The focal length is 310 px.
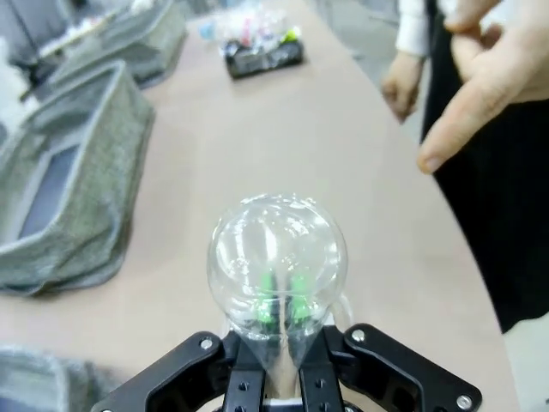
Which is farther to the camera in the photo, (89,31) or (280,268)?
(89,31)

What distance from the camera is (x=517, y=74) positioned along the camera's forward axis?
99 mm

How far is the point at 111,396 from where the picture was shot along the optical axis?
7.1cm

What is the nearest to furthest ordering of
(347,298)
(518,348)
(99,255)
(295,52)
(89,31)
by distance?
(347,298) → (99,255) → (295,52) → (518,348) → (89,31)

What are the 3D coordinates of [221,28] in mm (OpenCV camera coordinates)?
(-91, -336, 498)

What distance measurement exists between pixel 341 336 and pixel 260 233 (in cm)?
4.8

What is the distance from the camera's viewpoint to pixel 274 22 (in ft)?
1.491

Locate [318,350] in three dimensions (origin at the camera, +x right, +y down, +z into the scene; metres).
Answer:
(0.015, 0.044, 0.094)

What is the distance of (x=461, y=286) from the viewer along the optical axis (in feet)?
0.611

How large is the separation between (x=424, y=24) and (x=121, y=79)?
441mm

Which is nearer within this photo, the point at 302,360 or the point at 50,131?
the point at 302,360

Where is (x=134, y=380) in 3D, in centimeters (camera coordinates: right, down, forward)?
(-4.1, 5.0, 7.8)

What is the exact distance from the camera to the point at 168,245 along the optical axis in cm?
26.4

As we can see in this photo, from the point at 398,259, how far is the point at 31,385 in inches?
12.91

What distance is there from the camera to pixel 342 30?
2.346 meters

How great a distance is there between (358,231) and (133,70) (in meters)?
0.441

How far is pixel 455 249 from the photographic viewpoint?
20.4 cm

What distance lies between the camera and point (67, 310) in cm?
24.0

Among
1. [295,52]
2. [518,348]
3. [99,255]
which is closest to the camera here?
[99,255]

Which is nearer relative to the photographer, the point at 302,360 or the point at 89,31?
the point at 302,360

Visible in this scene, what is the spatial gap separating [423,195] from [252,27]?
0.409 meters

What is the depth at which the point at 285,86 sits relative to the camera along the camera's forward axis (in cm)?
38.8

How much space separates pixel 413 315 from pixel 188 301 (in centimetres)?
16.3
